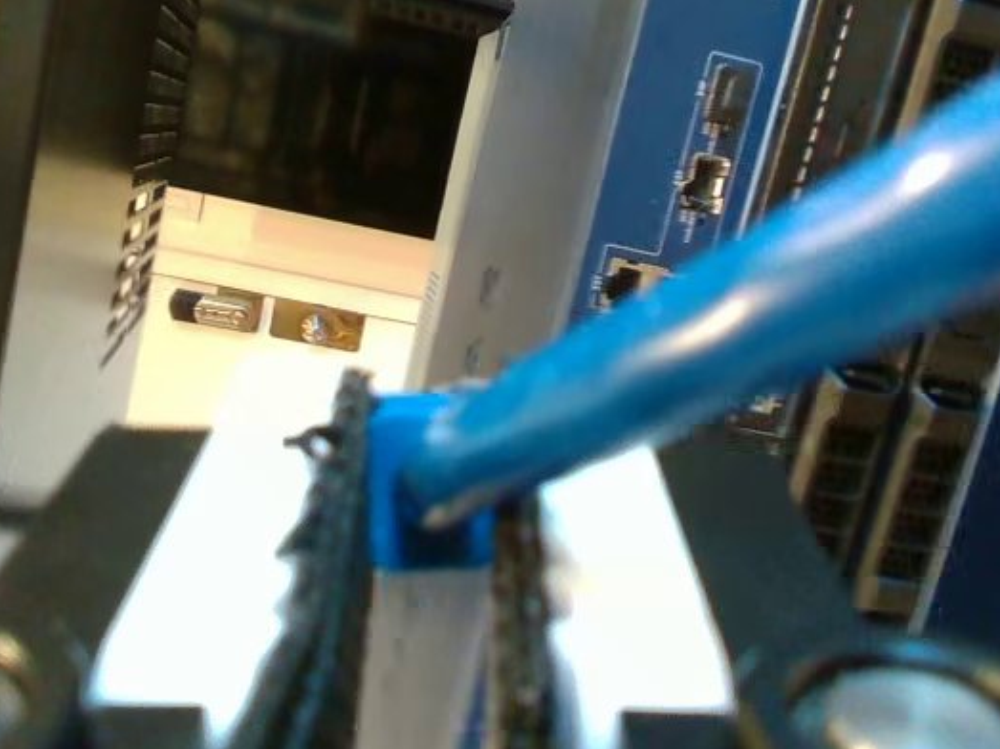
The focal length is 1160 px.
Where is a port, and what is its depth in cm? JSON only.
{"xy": [702, 193], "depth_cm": 33.2}
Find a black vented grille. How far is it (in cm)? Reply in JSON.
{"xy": [178, 12], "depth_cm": 55.4}
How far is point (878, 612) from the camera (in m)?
0.366
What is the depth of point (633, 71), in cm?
32.2
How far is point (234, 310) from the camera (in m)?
2.540
